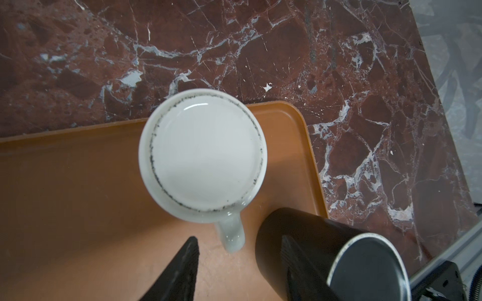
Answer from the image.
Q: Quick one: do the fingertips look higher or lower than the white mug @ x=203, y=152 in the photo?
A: Lower.
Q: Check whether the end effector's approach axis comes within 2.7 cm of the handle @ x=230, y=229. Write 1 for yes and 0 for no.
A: 1
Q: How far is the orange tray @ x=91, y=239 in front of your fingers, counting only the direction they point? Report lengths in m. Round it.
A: 0.04 m.
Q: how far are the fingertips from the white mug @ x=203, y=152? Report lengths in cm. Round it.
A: 6 cm.
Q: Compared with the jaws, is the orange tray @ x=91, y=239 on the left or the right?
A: Left.
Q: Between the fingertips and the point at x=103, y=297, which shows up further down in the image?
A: The point at x=103, y=297.
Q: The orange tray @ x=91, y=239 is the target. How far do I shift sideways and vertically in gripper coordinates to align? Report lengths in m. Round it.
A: 0.13 m left, then 0.04 m down.
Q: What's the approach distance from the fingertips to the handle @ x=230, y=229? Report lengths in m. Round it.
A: 0.02 m.
